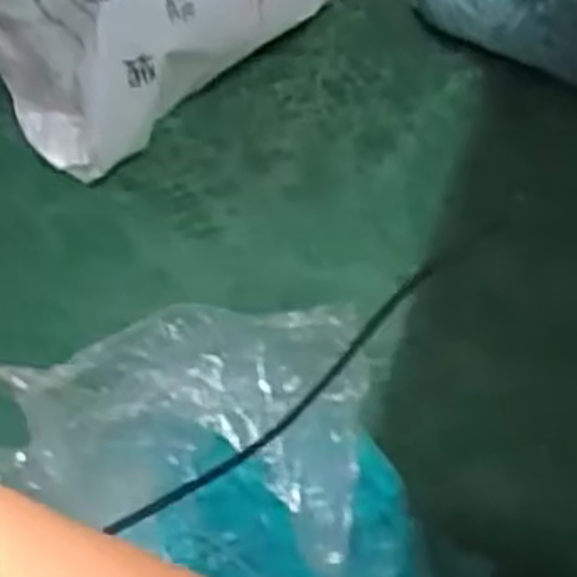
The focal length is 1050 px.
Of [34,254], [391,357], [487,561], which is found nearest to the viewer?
[487,561]

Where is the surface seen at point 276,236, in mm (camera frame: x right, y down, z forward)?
(-16, -70, 1413)

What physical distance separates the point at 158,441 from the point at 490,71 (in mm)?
1052

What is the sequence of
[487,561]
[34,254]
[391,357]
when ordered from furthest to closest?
[34,254] → [391,357] → [487,561]

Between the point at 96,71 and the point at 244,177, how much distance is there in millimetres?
250

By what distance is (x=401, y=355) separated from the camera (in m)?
1.387

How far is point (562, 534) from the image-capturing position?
1.168 m

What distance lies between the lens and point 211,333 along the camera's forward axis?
2.587 ft

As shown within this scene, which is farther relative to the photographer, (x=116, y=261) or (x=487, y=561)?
(x=116, y=261)

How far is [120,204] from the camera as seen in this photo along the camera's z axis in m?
1.494

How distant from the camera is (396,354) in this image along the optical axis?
1.342 metres

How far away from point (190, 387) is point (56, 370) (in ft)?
0.362

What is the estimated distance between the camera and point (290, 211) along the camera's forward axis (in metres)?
1.416

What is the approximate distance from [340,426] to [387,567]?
211mm

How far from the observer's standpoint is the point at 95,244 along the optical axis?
58.07 inches

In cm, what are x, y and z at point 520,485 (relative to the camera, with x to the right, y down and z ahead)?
(27.1, 23.0, 122.1)

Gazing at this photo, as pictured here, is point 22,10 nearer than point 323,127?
Yes

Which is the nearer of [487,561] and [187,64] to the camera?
[487,561]

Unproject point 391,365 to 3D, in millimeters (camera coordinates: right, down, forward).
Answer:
(130, 98, 1335)

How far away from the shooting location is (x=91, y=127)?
149.2cm

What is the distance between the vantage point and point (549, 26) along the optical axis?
1504mm

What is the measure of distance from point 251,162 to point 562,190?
45.3 centimetres

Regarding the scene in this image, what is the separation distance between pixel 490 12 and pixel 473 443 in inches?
24.85
